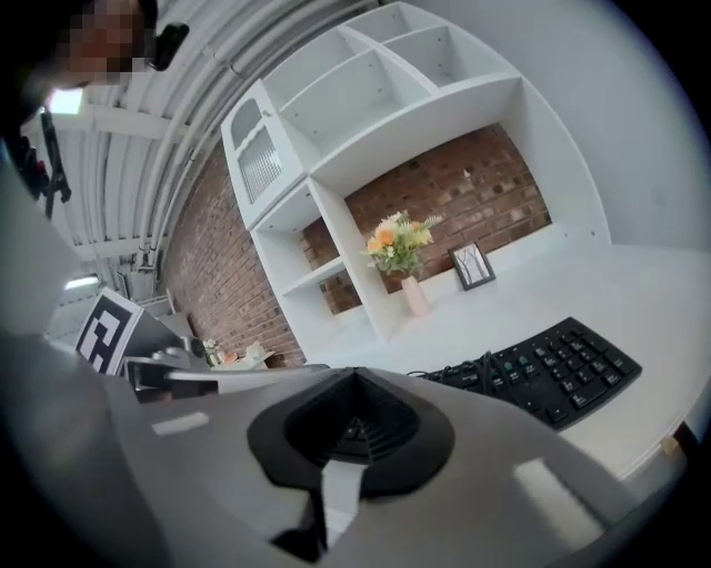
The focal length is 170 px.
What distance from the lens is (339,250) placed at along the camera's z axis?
41.1 cm

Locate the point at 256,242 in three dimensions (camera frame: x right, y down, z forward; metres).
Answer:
(-0.344, -0.147, 0.515)

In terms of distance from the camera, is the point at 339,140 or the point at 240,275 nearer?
the point at 339,140

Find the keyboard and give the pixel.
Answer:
(543, 373)

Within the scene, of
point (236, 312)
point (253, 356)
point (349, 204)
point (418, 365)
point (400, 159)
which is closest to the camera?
point (418, 365)

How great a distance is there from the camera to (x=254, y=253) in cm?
93.8

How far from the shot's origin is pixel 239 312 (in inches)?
43.49

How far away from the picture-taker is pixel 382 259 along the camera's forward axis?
0.406 m

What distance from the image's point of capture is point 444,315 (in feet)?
1.372

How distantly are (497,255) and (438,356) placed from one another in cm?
42.9

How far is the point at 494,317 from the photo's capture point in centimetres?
29.0

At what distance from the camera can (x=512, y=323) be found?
0.795ft

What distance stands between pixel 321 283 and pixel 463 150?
2.782 ft

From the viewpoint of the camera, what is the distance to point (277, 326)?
3.192ft

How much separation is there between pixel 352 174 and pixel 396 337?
1.673 feet

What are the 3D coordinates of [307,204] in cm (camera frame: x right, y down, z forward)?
(-16.5, -26.7, 51.2)

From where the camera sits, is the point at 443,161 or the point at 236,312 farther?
the point at 236,312

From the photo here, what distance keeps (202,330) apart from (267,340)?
1.233 m
